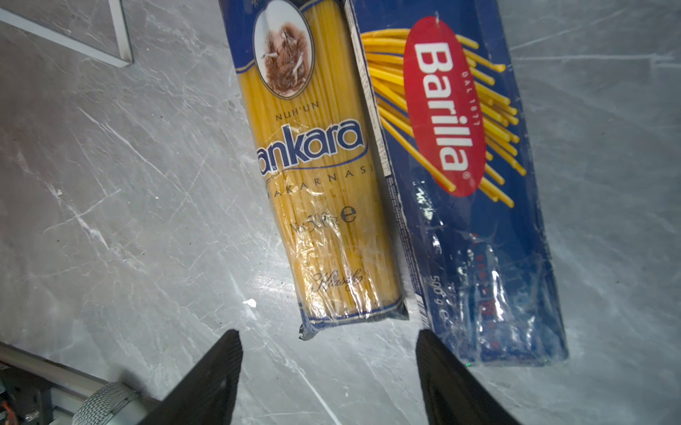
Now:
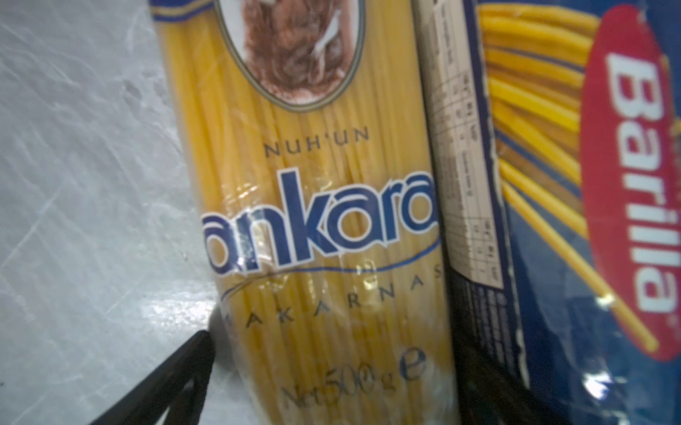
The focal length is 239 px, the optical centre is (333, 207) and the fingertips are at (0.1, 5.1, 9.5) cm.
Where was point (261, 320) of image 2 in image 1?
[280, 193]
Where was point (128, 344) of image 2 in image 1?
[235, 226]
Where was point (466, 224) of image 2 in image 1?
[377, 144]
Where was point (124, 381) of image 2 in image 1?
[234, 244]
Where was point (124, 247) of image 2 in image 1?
[231, 179]
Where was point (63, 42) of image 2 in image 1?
[206, 88]
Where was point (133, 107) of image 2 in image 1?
[232, 112]
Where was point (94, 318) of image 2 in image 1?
[221, 213]
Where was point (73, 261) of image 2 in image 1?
[213, 186]
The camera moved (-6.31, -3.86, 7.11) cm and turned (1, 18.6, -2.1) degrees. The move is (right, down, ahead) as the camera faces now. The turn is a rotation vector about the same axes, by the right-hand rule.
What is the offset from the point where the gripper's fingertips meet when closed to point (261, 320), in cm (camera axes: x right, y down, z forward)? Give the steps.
Match in image 1: (280, 193)
Lens distortion: small
With the camera's turn undone = (280, 193) rotated by (-1, -18.6, 2.1) degrees = (190, 192)
Parallax in y = 192 - 320 = -128 px
Pixels from centre = 192 - 207 = -15 px
Depth = (focal length * move down - pixels from centre * move ahead) / parallax = (239 * (-3.86) - (-15) * 7.11) / (-128) = (-922.54 - (-106.65)) / (-128) = -815.89 / (-128) = 6.4 cm
Right of the camera ~ -1.9 cm
Down from the camera ~ 2.8 cm
From the fingertips = (right, down, depth) - fingertips = (-1.9, 2.8, 6.4) - (0.1, 5.1, 9.5) = (-2.0, -2.3, -3.1) cm
Would closing now pinch that exact spot? no
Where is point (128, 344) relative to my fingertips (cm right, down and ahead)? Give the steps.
Match in image 1: (235, 226)
Lens distortion: small
With the camera's turn undone = (235, 226) rotated by (-1, -18.6, 2.1) degrees = (125, 229)
Parallax in y = 229 - 344 = -115 px
Pixels from centre = 229 - 207 = 22 px
Depth = (focal length * move down - pixels from centre * move ahead) / parallax = (239 * (-3.86) - 22 * 7.11) / (-115) = (-922.54 - 156.42) / (-115) = -1078.96 / (-115) = 9.4 cm
Right of the camera ~ -8.1 cm
Down from the camera ~ 5.0 cm
From the fingertips = (right, down, depth) - fingertips = (-8.1, 5.0, 9.4) - (0.1, 5.1, 9.5) = (-8.2, -0.1, -0.1) cm
Would closing now pinch that exact spot? no
